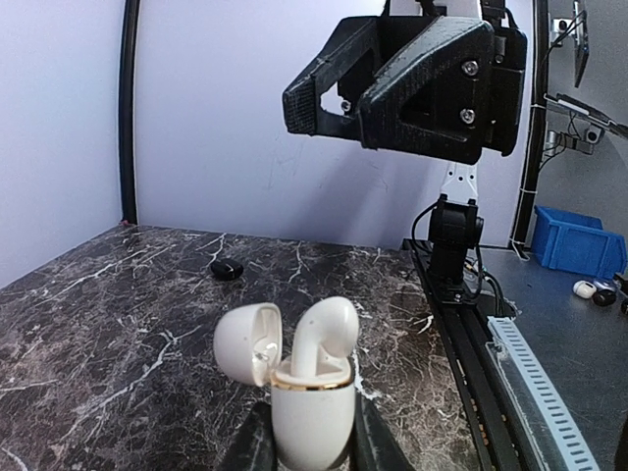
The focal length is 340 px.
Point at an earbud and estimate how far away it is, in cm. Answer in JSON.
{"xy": [328, 328], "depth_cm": 8.2}
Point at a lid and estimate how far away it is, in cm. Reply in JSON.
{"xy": [247, 334], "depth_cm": 7.8}
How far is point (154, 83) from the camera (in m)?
0.739
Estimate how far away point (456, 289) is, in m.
0.506
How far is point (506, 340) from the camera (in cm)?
38.5
